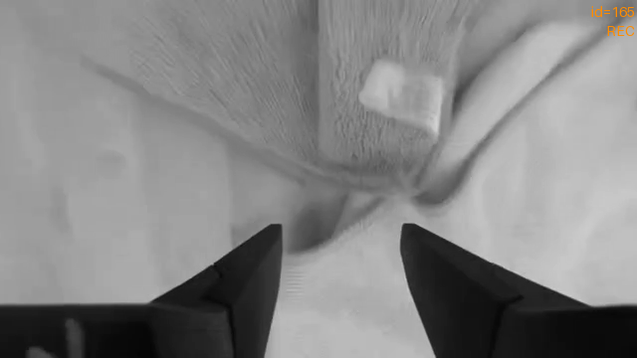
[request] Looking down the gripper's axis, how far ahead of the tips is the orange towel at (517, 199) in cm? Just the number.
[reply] 3.9
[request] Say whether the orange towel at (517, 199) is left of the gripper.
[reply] No
